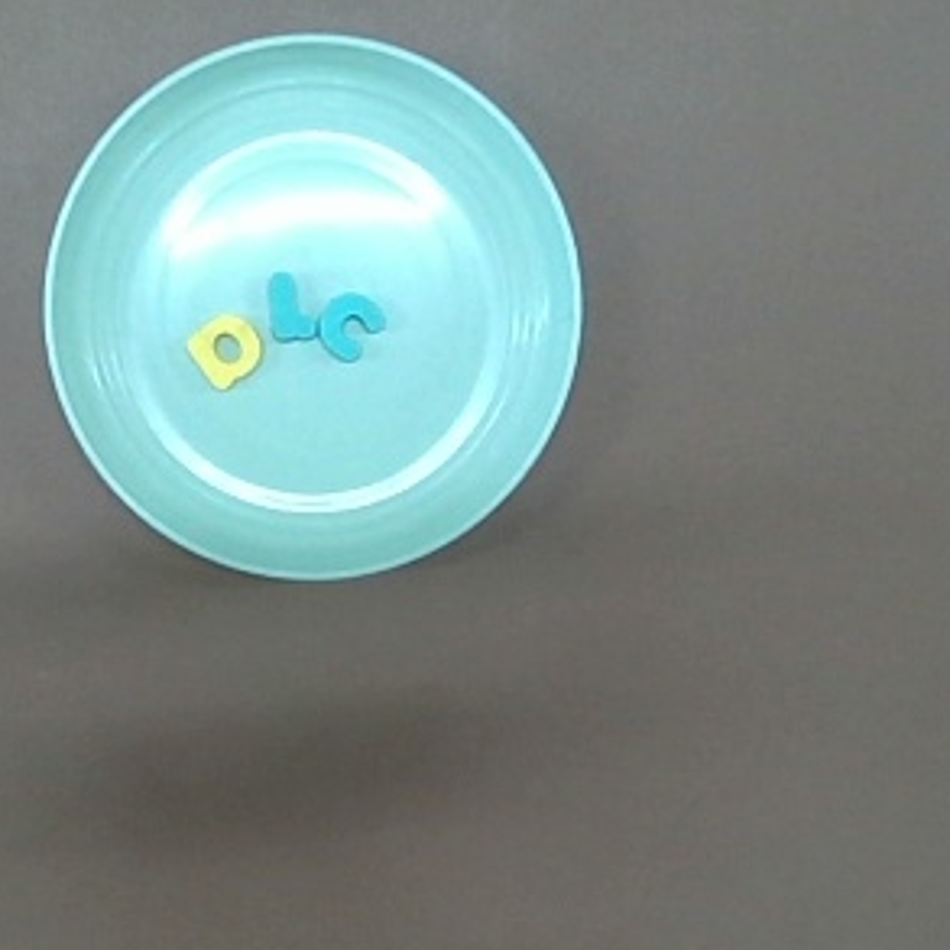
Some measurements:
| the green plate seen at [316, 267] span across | 197 millimeters |
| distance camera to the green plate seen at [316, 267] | 480 millimeters |
